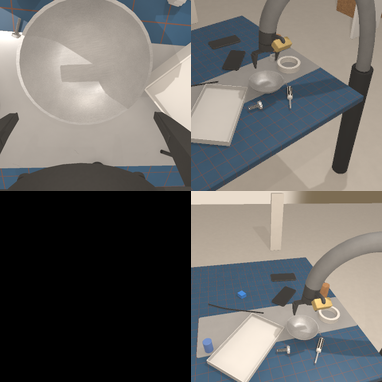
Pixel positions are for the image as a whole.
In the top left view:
The actual distance between the bolt at (16, 33) and the bowl at (84, 60) is close to 0.08 metres.
Along the optical axis, the surface at (166, 175) is offset behind the bowl at (84, 60) by 0.13 metres.
The estimated distance from the surface at (52, 137) to the surface at (166, 175) is 0.22 metres.
In this image, the depth of the surface at (95, 70) is roughly 0.21 metres.
The photo places the bolt at (16, 33) at a depth of 0.18 metres.
From where the picture was taken, the surface at (113, 24) is about 0.18 metres away.
The surface at (16, 161) lies at roughly 0.27 metres from the camera.
